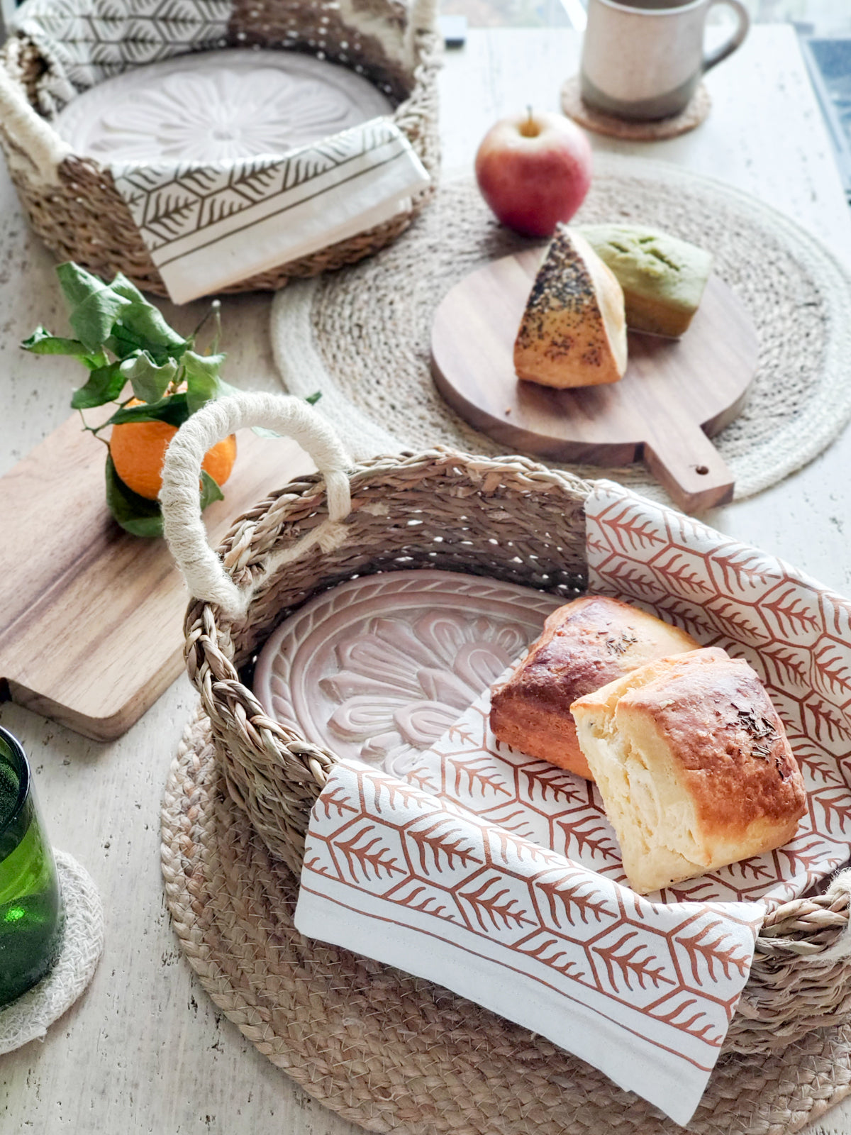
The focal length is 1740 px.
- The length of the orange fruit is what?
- Somewhere around 0.062 metres.
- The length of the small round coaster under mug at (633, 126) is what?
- Somewhere around 0.096 metres.
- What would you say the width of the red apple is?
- Maybe 0.076 metres.
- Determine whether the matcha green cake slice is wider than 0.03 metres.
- yes
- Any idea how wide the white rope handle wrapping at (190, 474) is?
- 0.089 metres
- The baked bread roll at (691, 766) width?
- About 0.081 metres across.
